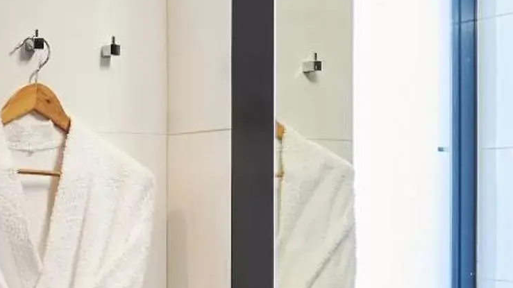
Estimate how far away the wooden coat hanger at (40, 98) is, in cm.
179.9
